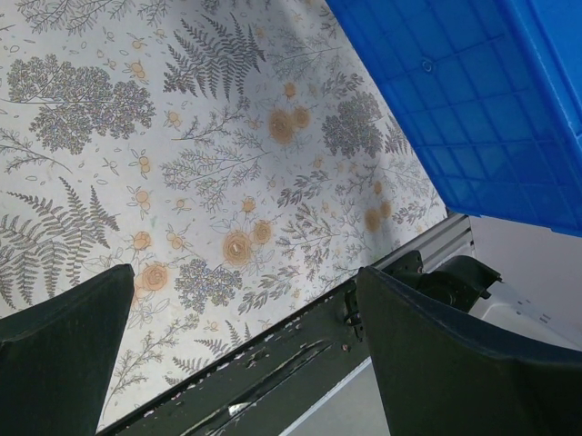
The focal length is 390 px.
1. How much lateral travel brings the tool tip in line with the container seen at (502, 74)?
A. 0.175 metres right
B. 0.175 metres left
A
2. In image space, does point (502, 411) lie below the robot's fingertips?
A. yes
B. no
A
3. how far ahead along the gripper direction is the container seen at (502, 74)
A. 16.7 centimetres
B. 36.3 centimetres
A
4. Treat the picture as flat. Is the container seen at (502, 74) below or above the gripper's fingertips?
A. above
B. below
A
